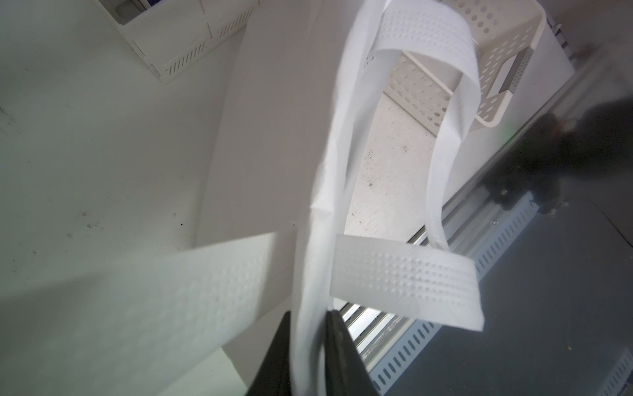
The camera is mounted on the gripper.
Give me the fingertip distance to the flat white strap handles at (404, 284). In cm, please.

4 centimetres

